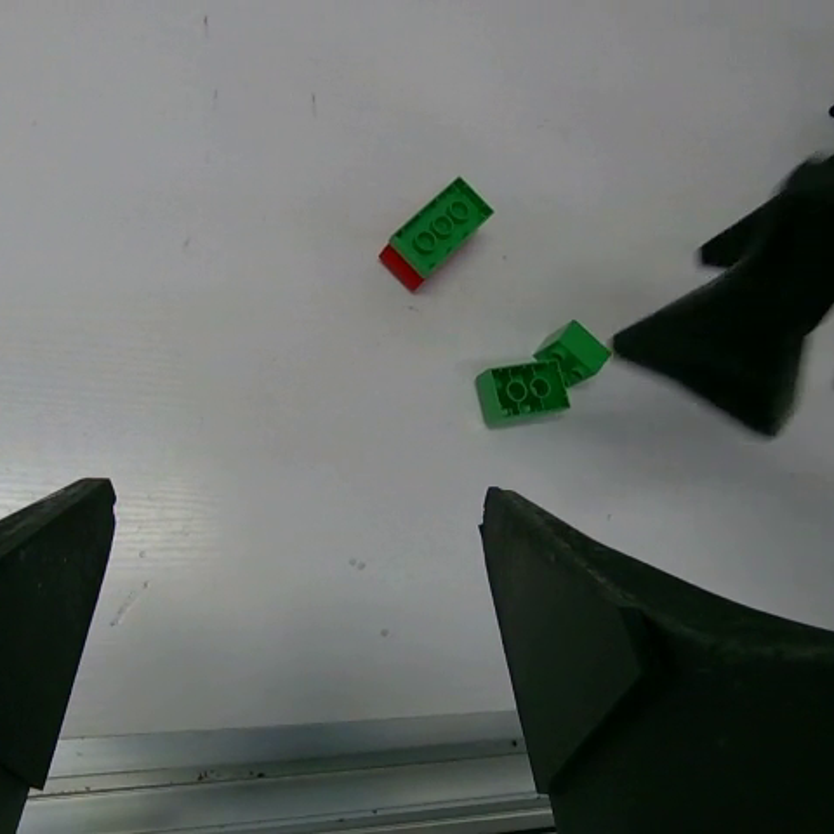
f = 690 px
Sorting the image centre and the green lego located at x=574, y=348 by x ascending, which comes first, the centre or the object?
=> The centre.
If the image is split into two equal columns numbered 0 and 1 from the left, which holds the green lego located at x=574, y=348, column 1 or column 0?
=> Column 1.
